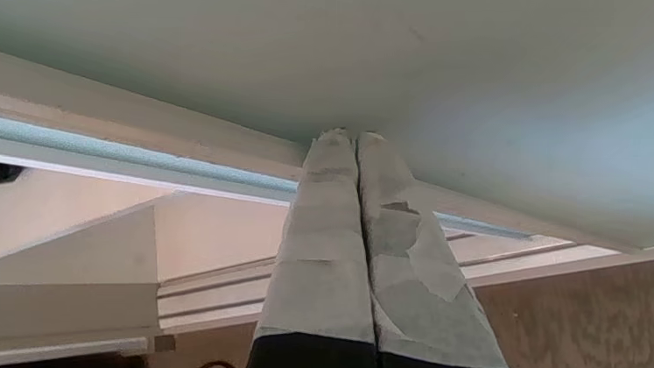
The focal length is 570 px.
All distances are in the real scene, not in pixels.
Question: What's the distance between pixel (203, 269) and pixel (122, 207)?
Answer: Approximately 58 cm.

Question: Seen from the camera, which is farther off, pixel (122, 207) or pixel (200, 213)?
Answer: The more distant is pixel (200, 213).

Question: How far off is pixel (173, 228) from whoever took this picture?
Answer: Approximately 118 cm.

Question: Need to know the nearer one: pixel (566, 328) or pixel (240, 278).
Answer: I'd say pixel (566, 328).

